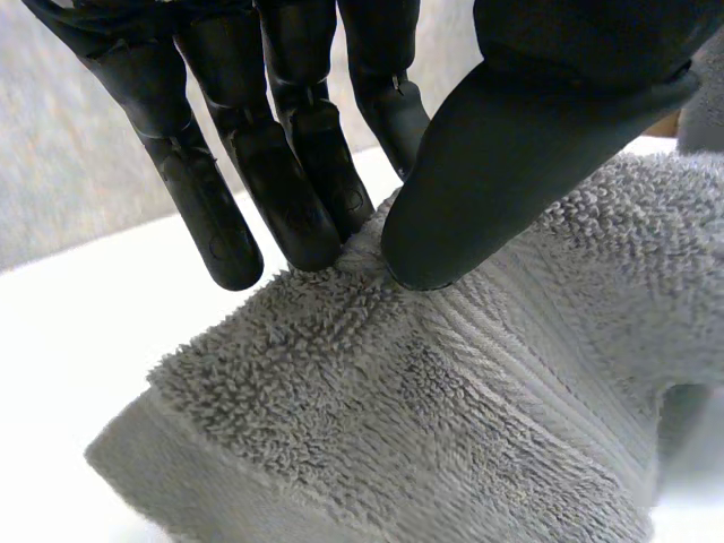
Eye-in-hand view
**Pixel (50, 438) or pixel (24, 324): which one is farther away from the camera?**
pixel (24, 324)

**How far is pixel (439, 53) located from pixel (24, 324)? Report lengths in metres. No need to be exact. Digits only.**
0.85

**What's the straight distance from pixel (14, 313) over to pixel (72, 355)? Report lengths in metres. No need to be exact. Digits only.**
0.13

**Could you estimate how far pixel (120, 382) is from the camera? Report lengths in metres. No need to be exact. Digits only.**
0.32

